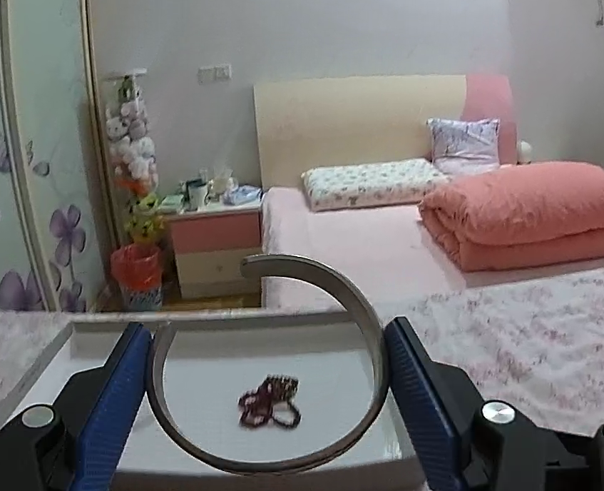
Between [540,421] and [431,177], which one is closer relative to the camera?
[540,421]

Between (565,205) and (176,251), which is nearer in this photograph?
(565,205)

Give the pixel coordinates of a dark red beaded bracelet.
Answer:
(270, 402)

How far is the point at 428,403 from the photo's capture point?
0.279ft

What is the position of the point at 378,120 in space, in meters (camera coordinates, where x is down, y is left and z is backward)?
(-0.657, -0.414, -2.262)

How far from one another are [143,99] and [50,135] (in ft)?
2.168

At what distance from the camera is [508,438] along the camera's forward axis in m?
0.069

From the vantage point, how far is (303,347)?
432 mm

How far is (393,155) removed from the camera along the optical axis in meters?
2.315

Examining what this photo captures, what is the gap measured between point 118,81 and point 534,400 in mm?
2272

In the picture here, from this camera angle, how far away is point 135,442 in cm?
30.9

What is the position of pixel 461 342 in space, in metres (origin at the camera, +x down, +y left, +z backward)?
(0.100, -0.163, -0.421)

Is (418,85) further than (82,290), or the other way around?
(418,85)

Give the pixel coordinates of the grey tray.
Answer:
[42,380]

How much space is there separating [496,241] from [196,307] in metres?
1.450

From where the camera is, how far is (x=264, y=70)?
86.72 inches

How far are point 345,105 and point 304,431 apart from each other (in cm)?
211.4

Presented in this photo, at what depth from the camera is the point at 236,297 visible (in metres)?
2.178

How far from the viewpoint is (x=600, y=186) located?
3.947ft

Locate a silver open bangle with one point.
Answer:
(270, 455)
